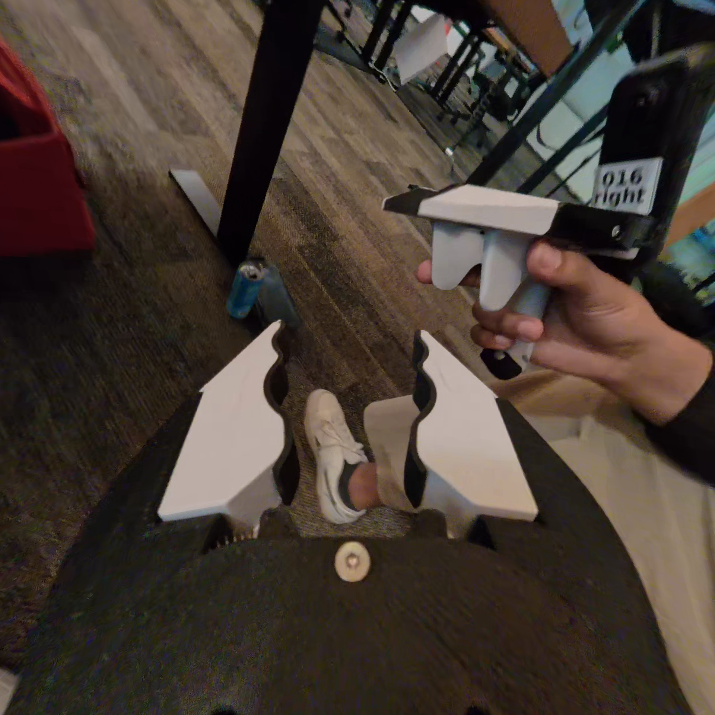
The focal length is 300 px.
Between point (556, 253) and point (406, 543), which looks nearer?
point (406, 543)

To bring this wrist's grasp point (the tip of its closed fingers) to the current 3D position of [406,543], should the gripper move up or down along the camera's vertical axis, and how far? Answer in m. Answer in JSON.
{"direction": "down", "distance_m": 0.047}

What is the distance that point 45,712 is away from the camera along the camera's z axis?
3.9 centimetres

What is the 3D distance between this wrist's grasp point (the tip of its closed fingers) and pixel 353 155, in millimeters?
1793

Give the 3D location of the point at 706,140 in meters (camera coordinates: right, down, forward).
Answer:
(4.833, -3.008, 4.153)

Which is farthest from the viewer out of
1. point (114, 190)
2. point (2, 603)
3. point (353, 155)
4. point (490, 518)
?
point (353, 155)

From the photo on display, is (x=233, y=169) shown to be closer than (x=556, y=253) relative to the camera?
No

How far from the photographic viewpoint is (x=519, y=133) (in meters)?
1.32

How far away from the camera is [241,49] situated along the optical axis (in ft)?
4.98

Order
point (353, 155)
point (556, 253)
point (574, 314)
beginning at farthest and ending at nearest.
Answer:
1. point (353, 155)
2. point (574, 314)
3. point (556, 253)

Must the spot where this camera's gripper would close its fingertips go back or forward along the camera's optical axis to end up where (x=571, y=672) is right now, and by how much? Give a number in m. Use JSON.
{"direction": "back", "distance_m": 0.113}

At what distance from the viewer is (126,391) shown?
0.57 m

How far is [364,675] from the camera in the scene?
0.129 feet

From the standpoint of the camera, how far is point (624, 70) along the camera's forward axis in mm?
4323

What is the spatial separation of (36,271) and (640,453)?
37.55 inches

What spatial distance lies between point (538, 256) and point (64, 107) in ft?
4.13

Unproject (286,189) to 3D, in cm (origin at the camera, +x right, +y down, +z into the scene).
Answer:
(-27.1, -64.1, 114.6)

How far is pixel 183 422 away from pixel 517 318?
200mm

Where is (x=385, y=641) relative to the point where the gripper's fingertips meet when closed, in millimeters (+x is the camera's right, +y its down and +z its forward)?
(4, 54, -111)

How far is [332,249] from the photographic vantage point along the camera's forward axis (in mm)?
1112

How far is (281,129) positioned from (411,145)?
79.31 inches

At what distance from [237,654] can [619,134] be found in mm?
294

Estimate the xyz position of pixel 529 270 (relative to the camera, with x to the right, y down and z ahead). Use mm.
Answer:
(95, -48, 166)

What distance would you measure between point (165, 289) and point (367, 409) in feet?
1.87

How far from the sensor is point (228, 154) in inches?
41.92

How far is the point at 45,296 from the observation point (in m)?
0.58

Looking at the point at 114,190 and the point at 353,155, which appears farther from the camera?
the point at 353,155
